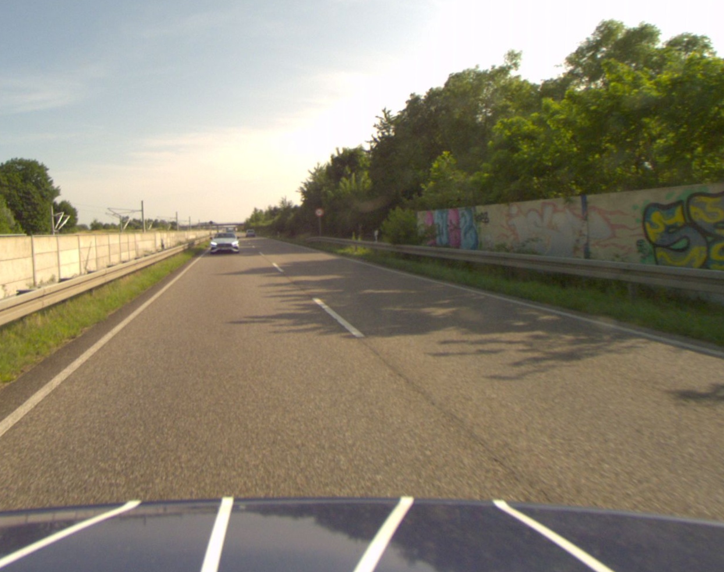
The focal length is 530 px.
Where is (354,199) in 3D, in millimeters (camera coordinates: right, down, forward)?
(-1057, -7158, 44720)

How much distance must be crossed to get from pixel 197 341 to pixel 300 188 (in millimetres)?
57619

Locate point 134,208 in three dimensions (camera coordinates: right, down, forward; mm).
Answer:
(-30968, -10228, 66359)

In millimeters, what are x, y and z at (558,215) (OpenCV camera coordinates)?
(4919, -1950, 15836)

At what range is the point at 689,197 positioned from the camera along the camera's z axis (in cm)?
1208

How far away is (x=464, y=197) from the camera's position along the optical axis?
72.4 ft

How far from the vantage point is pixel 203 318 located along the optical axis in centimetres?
968

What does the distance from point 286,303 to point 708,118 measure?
31.7 feet

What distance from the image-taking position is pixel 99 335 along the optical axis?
796 centimetres

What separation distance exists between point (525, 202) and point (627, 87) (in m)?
4.87

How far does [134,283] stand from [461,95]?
32447mm

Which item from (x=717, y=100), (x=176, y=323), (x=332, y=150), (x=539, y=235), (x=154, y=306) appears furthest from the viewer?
(x=332, y=150)

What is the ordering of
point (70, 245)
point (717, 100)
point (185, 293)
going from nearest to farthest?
point (717, 100) → point (185, 293) → point (70, 245)

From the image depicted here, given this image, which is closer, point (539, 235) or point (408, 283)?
point (408, 283)

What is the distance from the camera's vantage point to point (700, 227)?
11.7m

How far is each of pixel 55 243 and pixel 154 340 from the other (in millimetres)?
28521

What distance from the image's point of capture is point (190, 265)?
23.5 meters

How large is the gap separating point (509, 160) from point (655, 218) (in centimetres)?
636

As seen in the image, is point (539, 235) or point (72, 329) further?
point (539, 235)

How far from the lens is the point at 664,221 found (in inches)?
494

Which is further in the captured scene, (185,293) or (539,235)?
(539,235)

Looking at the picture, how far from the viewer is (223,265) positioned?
23.1 metres

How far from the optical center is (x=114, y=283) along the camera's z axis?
1200 centimetres
